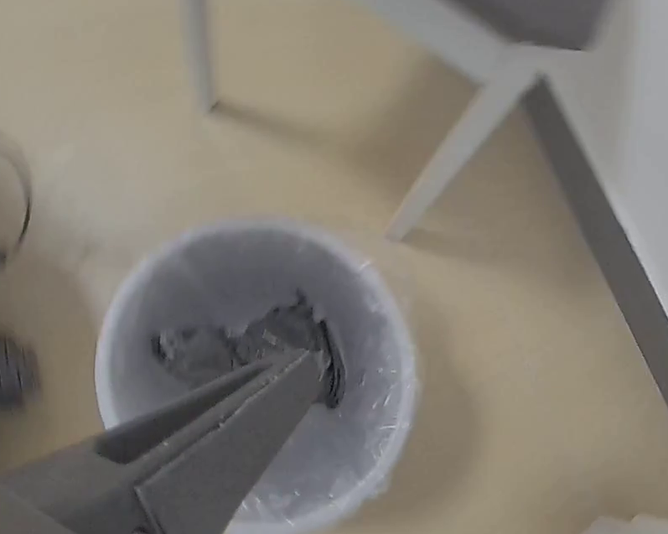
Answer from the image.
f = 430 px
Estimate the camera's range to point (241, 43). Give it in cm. 67.5 cm
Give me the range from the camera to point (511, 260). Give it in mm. 639 mm
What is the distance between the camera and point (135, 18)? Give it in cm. 66.1 cm
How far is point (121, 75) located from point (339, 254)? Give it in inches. 20.0 in
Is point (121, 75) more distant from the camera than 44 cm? yes
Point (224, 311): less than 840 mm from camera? yes
